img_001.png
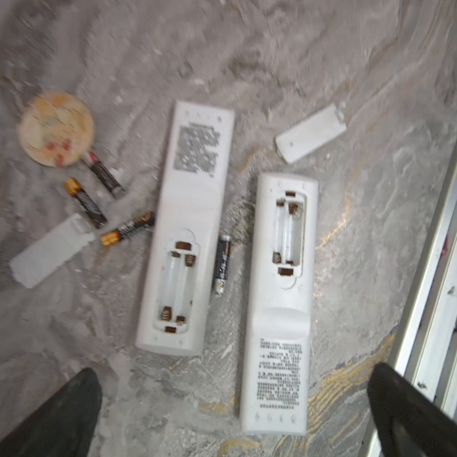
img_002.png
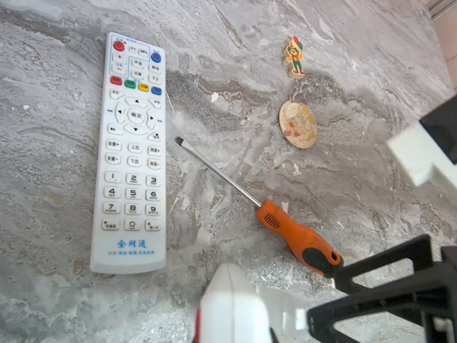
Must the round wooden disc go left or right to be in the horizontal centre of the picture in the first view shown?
right
